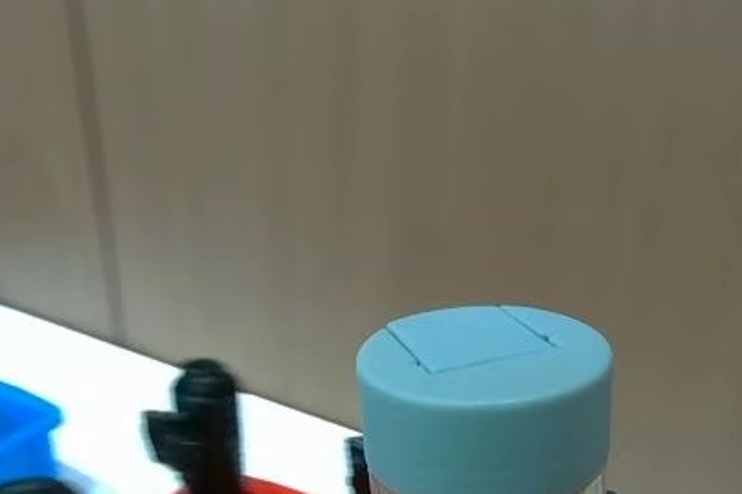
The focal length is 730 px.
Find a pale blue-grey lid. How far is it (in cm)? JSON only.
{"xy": [483, 399], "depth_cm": 10.9}
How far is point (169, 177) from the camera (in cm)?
61.8
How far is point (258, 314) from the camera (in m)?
0.631
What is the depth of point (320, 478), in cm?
57.0
